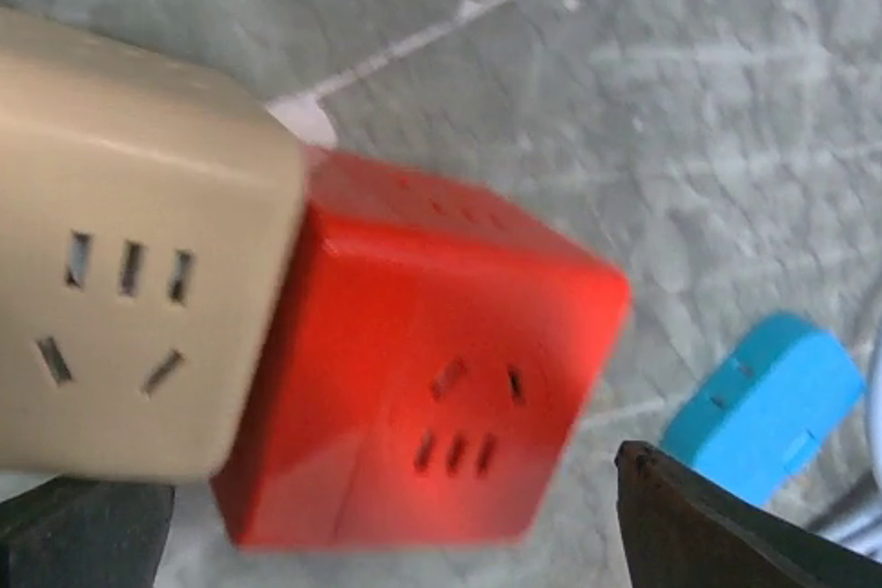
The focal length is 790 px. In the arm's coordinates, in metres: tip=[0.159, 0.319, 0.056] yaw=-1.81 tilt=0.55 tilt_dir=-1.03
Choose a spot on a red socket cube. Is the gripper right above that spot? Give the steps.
Red socket cube: at (447, 323)
Spot straight below the gripper: (390, 454)
Offset right in the picture ≈ 0.004 m
Offset up in the picture ≈ 0.034 m
Picture right, in the arm's axes = (cos(yaw), sin(yaw)) = (cos(-1.81), sin(-1.81)) = (-0.237, -0.972)
Picture up, in the arm's axes = (-sin(yaw), cos(yaw)) = (0.972, -0.237)
Move = offset right × picture right + offset up × picture up = 0.004 × (-0.237, -0.972) + 0.034 × (0.972, -0.237) = (0.032, -0.012) m
Target = tip + move = (0.159, 0.319) + (0.032, -0.012) = (0.191, 0.307) m
Length of the move = √(0.032² + (-0.012)²) = 0.034 m
Lined up (within 0.02 m)? 0.034 ≥ 0.02, so no
